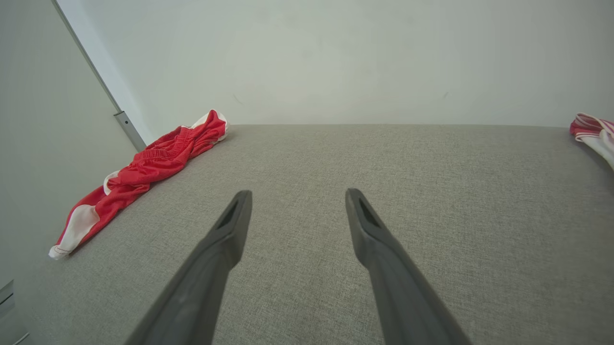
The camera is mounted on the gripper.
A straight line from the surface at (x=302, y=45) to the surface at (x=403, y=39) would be 219 mm long.
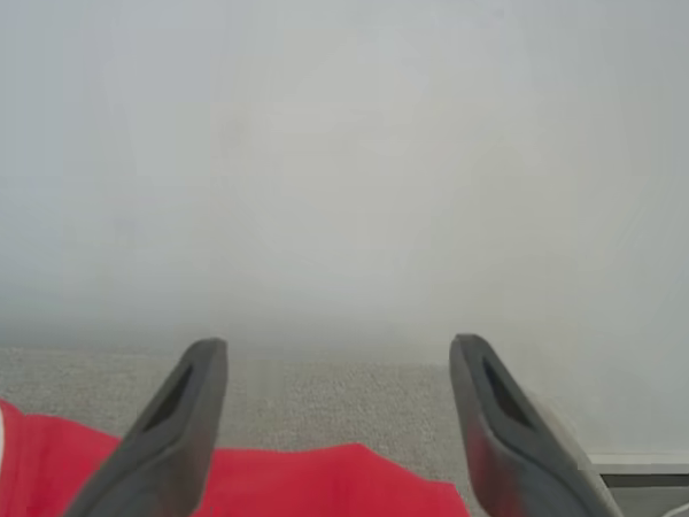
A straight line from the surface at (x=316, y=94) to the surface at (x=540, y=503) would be 321 mm long.
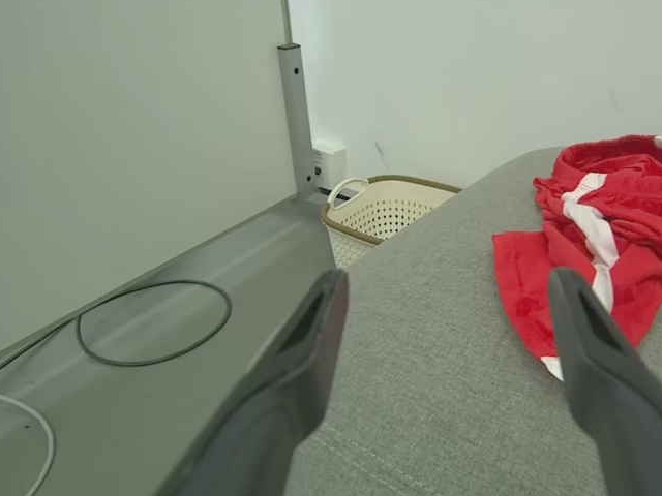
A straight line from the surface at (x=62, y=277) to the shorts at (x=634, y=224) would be 733 mm long.
